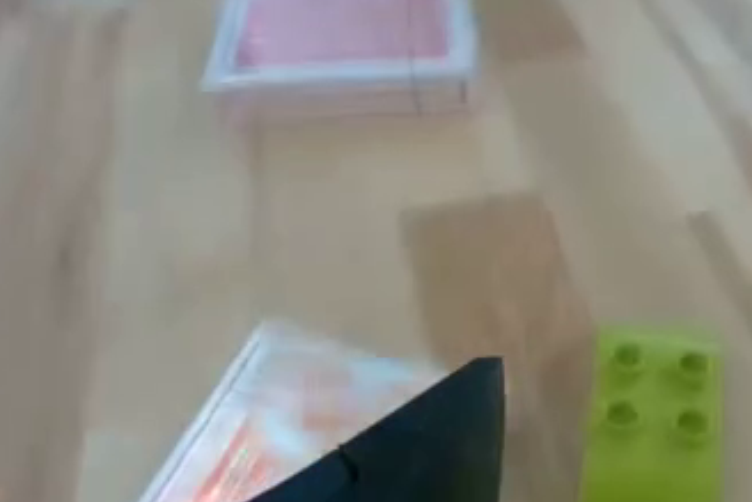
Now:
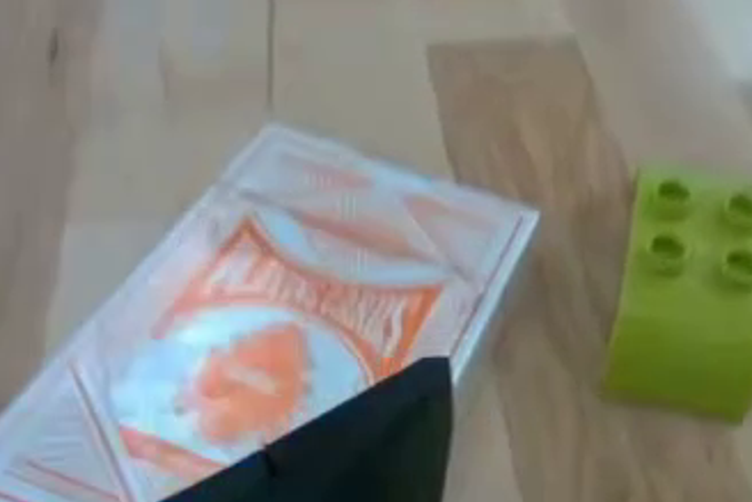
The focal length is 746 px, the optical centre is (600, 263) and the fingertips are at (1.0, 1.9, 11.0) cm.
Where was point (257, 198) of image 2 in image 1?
[255, 399]
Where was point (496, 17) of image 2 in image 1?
[462, 176]
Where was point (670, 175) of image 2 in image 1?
[625, 339]
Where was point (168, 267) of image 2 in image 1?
[185, 469]
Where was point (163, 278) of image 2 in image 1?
[183, 479]
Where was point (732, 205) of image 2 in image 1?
[683, 363]
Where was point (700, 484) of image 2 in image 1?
out of view
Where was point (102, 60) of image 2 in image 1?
[108, 264]
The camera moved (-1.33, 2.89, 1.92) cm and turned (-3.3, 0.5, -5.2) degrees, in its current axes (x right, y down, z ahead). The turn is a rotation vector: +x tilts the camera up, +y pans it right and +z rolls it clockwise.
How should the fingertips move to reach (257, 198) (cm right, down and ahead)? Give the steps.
In image 1: (255, 399)
Lens distortion: small
Corrected for the turn = (255, 399) rotated by (3.3, -0.5, 5.2) degrees = (241, 324)
Parallax in y = 324 - 198 = 126 px
Pixels from centre = 324 - 263 = 61 px
Depth = (focal length · move down - pixels from centre · move ahead) / parallax = (746 · 2.89 - 61 · 1.92) / 126 = (2155.94 - 117.12) / 126 = 2038.82 / 126 = 16.2 cm
Right of the camera = (x - centre x) · depth / focal length = (257 - 600) · 16.2 / 746 = -7.4 cm
Down from the camera = (y - centre y) · depth / focal length = (198 - 263) · 16.2 / 746 = -1.4 cm
Offset = (right, down, depth) - fingertips = (-7.4, -1.4, 16.2) - (1.0, 1.9, 11.0) = (-8.4, -3.3, 5.2) cm
Would the fingertips close on that exact spot? no
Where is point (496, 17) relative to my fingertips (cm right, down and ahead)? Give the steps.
In image 1: (462, 176)
Lens distortion: small
Corrected for the turn = (462, 176) rotated by (3.3, -0.5, 5.2) degrees = (465, 119)
Parallax in y = 119 - 17 = 102 px
Pixels from centre = 119 - 263 = -144 px
Depth = (focal length · move down - pixels from centre · move ahead) / parallax = (746 · 2.89 - (-144) · 1.92) / 102 = (2155.94 - (-276.48)) / 102 = 2432.42 / 102 = 23.8 cm
Right of the camera = (x - centre x) · depth / focal length = (496 - 600) · 23.8 / 746 = -3.3 cm
Down from the camera = (y - centre y) · depth / focal length = (17 - 263) · 23.8 / 746 = -7.8 cm
Offset = (right, down, depth) - fingertips = (-3.3, -7.8, 23.8) - (1.0, 1.9, 11.0) = (-4.3, -9.7, 12.8) cm
Would the fingertips close on that exact spot? no
